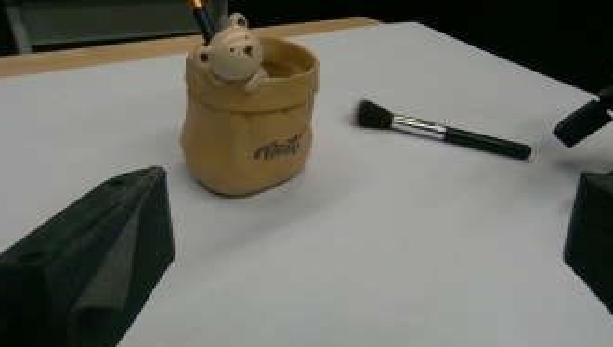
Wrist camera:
(1) As seen in the photo, which lies farther from the camera: the pot located at column 249, row 123 or the makeup brush located at column 441, row 130? Tell me briefly.
Solution: It's the makeup brush.
(2) What's the depth to the spot at column 281, row 75? Tell me briefly.
Solution: Roughly 275 millimeters from the viewpoint.
(3) farther from camera: the spot at column 117, row 30 or the spot at column 320, row 39? Tell me briefly.
Solution: The more distant is the spot at column 117, row 30.
(4) How far away does the spot at column 417, row 206 sit from the point where this was shot? Tell me briefly.
Solution: I'd say 266 millimeters.
(5) the depth at the spot at column 288, row 2? Tell me briefly.
Solution: Somewhere near 2217 millimeters.
(6) Distance from the makeup brush located at column 441, row 130 to the pot located at column 249, row 123? Tell me briefly.
Solution: Roughly 182 millimeters in a straight line.
